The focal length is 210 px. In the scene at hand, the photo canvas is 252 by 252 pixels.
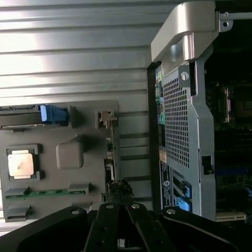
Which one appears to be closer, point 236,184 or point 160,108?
point 160,108

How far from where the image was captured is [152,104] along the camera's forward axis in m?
0.37

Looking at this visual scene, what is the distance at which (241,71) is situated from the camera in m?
0.38

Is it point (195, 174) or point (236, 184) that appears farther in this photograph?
point (236, 184)

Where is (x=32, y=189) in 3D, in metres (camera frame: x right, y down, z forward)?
(-0.169, 0.115, 0.357)

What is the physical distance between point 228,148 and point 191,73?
0.678 ft

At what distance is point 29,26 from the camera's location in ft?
1.17

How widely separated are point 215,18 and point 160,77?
127mm

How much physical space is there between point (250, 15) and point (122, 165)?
0.920 feet

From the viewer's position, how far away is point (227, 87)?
1.240ft

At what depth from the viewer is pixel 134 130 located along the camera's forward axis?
0.38 metres

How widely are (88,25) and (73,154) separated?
25.4cm

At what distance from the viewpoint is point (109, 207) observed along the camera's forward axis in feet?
0.35

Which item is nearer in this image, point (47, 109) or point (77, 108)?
point (47, 109)

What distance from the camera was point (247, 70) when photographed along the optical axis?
38.1 centimetres

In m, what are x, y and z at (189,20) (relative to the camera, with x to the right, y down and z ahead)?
(0.064, -0.107, 0.214)

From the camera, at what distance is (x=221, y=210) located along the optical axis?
385mm
